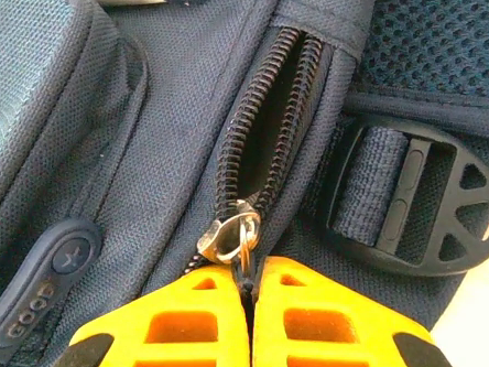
* **estimated depth of the zip located at (230, 238):** 8 cm
* **the zip located at (230, 238) len:** 5 cm
* **the bag located at (265, 141) depth from viewpoint:** 9 cm
